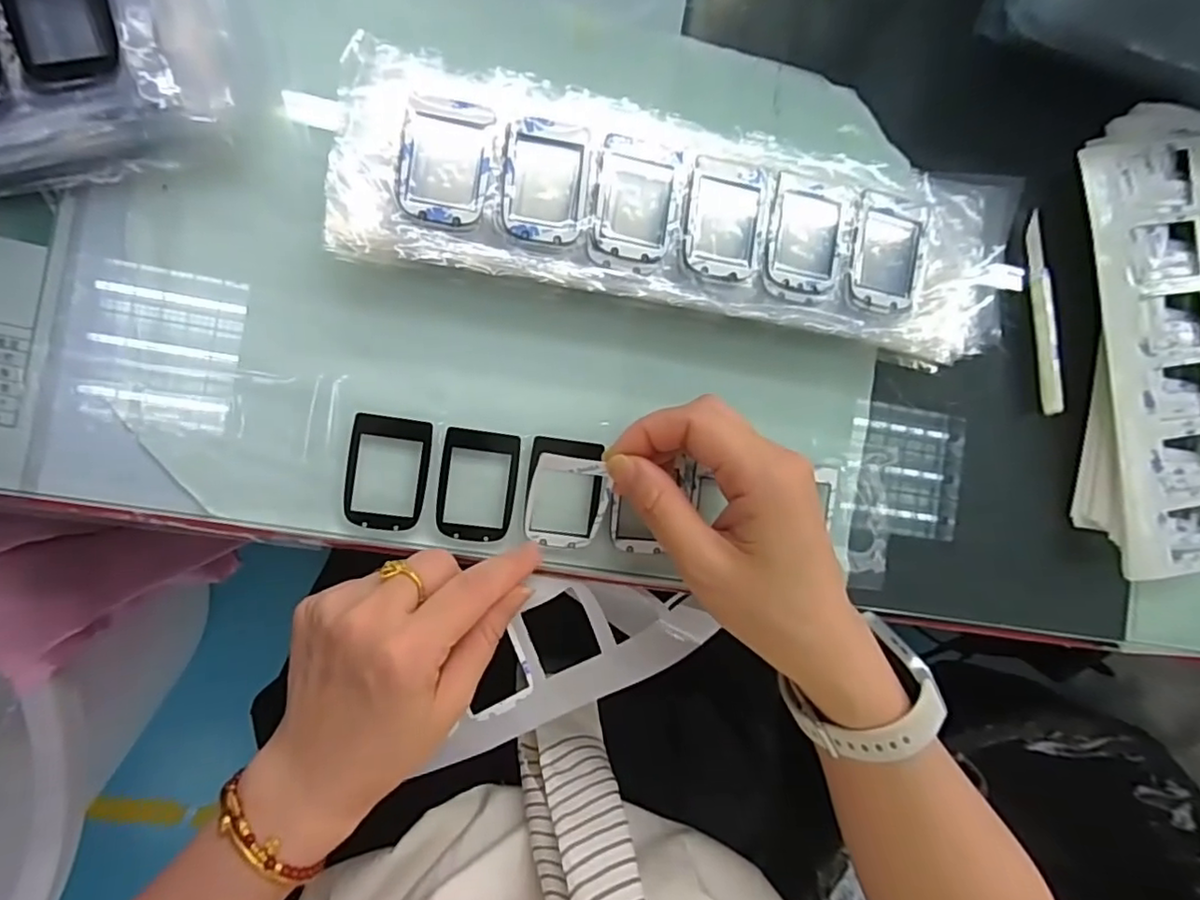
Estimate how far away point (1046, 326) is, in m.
0.338
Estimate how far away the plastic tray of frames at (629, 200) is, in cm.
28.4
